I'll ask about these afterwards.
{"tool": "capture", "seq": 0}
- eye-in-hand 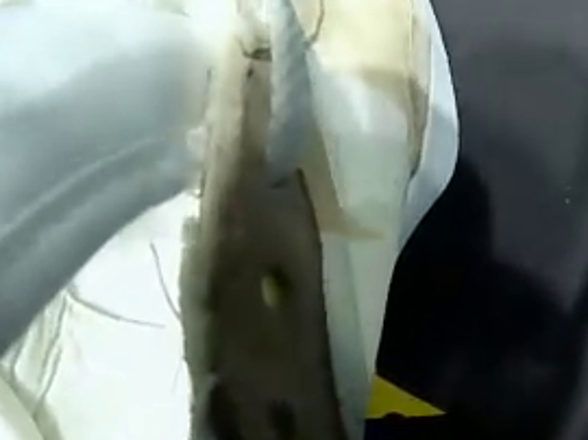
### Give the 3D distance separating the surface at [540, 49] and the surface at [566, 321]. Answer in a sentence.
Between the surface at [540, 49] and the surface at [566, 321], the distance is 0.107 meters.

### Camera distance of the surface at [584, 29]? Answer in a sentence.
The distance from the camera to the surface at [584, 29] is 0.145 meters.

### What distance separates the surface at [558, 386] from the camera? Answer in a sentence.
Looking through the camera, the surface at [558, 386] is about 0.154 meters away.

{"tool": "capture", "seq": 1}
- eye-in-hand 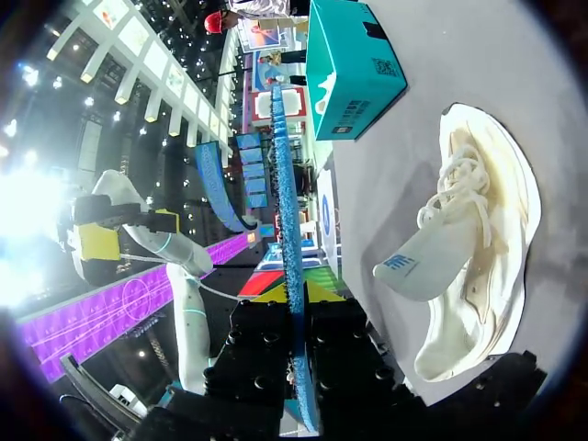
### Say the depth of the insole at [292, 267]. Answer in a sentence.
In this image, the depth of the insole at [292, 267] is roughly 0.091 meters.

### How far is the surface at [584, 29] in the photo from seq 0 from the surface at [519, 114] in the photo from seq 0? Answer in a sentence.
Measured point to point, the surface at [584, 29] in the photo from seq 0 and the surface at [519, 114] in the photo from seq 0 are 0.048 meters apart.

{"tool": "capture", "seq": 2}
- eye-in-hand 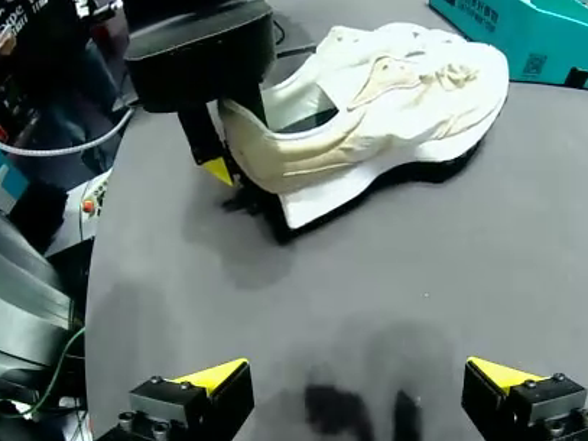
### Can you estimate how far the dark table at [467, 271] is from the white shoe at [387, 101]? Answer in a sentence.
Measured in 3D, the distance from the white shoe at [387, 101] to the dark table at [467, 271] is 0.157 meters.

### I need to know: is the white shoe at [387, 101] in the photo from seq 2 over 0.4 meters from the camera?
no

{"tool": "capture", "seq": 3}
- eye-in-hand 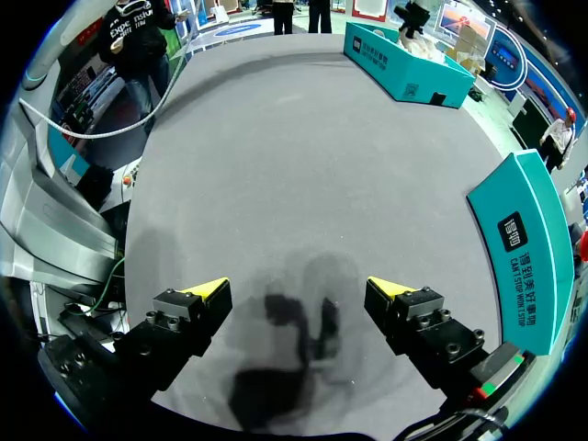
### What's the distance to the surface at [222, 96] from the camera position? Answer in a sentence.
From where the picture was taken, the surface at [222, 96] is about 0.403 meters away.

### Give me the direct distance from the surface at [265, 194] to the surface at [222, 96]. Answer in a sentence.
The surface at [265, 194] and the surface at [222, 96] sit about 0.327 meters from each other.

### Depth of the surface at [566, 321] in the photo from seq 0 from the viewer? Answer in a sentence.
The surface at [566, 321] in the photo from seq 0 lies at roughly 0.153 meters from the camera.

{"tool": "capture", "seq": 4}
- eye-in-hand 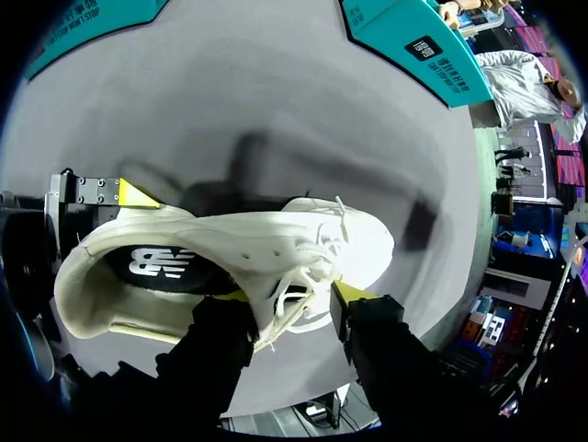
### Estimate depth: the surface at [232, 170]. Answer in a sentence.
The z-distance from the camera to the surface at [232, 170] is 0.171 meters.

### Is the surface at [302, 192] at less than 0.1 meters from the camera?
no

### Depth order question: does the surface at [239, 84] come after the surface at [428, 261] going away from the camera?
no

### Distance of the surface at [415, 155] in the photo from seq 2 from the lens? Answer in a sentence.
The depth at the surface at [415, 155] in the photo from seq 2 is 0.247 meters.

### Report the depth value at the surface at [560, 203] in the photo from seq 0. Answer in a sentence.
In camera coordinates, the surface at [560, 203] in the photo from seq 0 has a depth of 0.153 meters.

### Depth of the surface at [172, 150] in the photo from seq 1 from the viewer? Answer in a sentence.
The surface at [172, 150] in the photo from seq 1 appears at a camera distance of 5.557 meters.

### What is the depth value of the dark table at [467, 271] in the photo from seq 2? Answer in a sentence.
The dark table at [467, 271] in the photo from seq 2 appears at a camera distance of 0.229 meters.

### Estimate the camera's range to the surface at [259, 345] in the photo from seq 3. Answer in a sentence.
In camera coordinates, the surface at [259, 345] in the photo from seq 3 has a depth of 0.190 meters.

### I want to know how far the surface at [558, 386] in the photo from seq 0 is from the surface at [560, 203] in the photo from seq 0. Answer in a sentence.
The distance of the surface at [558, 386] in the photo from seq 0 from the surface at [560, 203] in the photo from seq 0 is about 0.074 meters.

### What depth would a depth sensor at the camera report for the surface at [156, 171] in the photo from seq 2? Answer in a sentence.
The depth of the surface at [156, 171] in the photo from seq 2 is 0.371 meters.

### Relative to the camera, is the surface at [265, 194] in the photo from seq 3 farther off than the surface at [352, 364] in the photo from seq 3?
yes

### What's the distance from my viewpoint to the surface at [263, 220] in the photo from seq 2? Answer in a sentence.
Looking through the camera, the surface at [263, 220] in the photo from seq 2 is about 0.295 meters away.

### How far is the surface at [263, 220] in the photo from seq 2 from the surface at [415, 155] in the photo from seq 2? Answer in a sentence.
The Euclidean distance from the surface at [263, 220] in the photo from seq 2 to the surface at [415, 155] in the photo from seq 2 measures 0.152 meters.

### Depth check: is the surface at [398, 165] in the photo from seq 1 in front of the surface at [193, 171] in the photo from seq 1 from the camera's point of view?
yes

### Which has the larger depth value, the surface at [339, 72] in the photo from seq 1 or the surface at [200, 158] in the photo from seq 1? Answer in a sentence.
In terms of distance to the camera, between the surface at [339, 72] in the photo from seq 1 and the surface at [200, 158] in the photo from seq 1 the larger belongs to the surface at [200, 158] in the photo from seq 1.

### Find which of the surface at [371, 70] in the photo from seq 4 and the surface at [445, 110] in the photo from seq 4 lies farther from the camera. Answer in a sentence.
From the camera's viewpoint, the farther of the surface at [371, 70] in the photo from seq 4 and the surface at [445, 110] in the photo from seq 4 is the surface at [445, 110] in the photo from seq 4.

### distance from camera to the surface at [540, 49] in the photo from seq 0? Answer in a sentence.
The picture puts the surface at [540, 49] in the photo from seq 0 at a depth of 0.151 meters.

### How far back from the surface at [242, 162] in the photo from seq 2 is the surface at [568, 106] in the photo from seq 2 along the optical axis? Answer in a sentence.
Subtracting the depth of the surface at [242, 162] in the photo from seq 2 from that of the surface at [568, 106] in the photo from seq 2 gives 0.092 meters.

